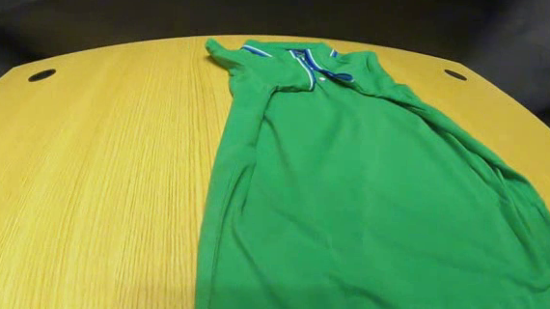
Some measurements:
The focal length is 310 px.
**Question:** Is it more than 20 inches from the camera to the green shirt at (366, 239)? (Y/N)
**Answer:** N

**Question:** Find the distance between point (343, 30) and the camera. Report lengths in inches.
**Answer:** 26.0 inches

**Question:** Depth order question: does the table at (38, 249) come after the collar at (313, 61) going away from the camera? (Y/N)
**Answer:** N

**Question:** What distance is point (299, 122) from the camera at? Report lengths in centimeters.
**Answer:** 32.0 centimeters

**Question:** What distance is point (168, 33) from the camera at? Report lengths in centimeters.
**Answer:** 57.3 centimeters

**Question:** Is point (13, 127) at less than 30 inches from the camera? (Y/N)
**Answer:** Y

